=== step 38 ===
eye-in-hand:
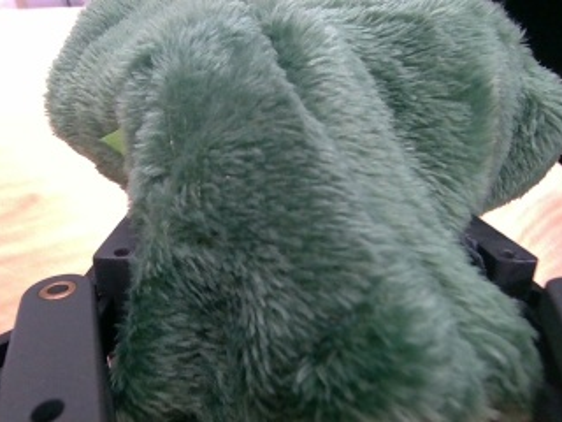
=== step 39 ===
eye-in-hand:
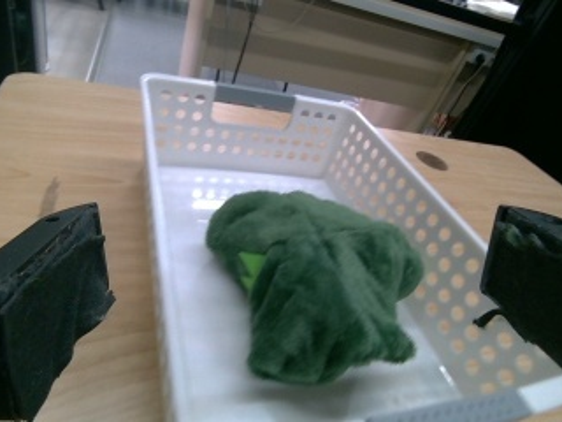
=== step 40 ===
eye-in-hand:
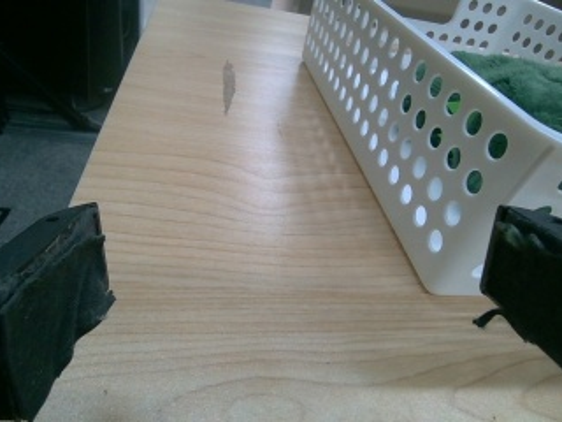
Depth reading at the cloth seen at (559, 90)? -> 0.207 m
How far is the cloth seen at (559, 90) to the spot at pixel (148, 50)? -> 0.275 m
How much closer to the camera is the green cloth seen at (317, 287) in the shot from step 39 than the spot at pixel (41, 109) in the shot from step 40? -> 1.022 m
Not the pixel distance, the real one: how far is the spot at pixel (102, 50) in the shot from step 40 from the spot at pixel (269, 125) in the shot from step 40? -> 1.199 m
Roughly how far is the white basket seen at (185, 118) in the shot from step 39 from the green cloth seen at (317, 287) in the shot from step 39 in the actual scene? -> 0.206 m
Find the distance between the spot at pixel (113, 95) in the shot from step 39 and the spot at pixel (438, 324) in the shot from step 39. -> 0.407 m
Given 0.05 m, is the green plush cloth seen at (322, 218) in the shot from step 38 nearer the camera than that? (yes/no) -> no
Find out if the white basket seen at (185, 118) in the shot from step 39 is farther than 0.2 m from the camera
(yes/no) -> yes
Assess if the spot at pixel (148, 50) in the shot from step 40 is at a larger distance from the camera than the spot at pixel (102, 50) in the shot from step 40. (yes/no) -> no
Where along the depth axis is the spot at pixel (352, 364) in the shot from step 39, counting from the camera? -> 0.205 m
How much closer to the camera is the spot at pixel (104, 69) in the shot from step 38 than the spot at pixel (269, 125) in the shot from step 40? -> 0.161 m
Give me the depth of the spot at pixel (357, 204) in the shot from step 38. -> 0.062 m
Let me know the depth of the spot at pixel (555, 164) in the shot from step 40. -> 0.118 m
